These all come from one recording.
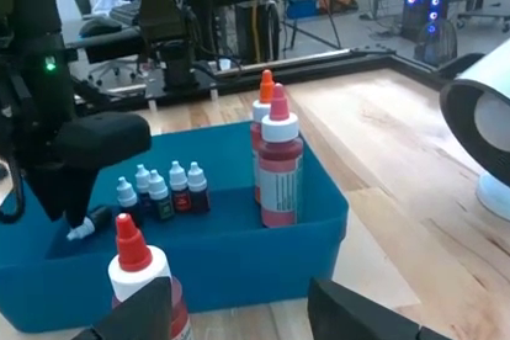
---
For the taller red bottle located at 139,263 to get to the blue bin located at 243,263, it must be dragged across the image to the right.
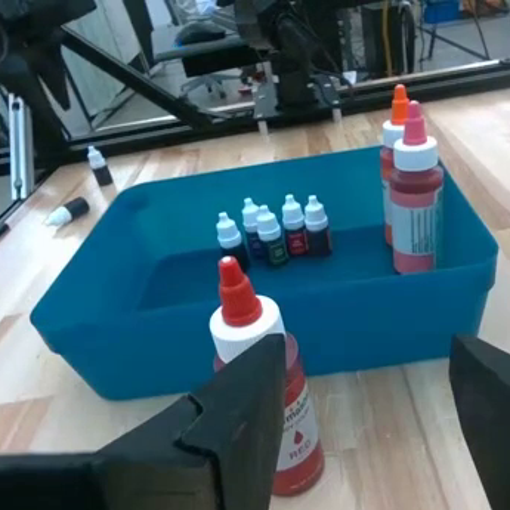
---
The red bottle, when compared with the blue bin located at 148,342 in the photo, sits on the right.
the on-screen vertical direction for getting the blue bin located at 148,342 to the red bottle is up
